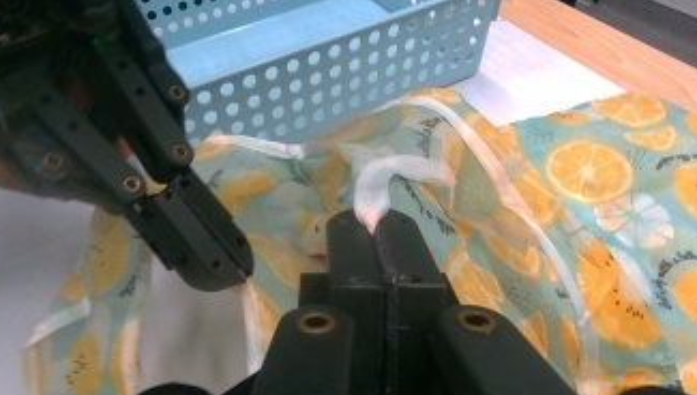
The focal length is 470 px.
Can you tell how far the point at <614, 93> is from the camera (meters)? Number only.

0.38

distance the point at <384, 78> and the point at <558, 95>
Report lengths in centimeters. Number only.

14

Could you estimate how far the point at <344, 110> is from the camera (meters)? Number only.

0.36

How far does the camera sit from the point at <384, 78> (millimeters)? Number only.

356

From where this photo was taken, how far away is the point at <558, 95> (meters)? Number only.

0.38

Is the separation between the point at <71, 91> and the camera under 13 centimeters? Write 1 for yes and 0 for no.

0

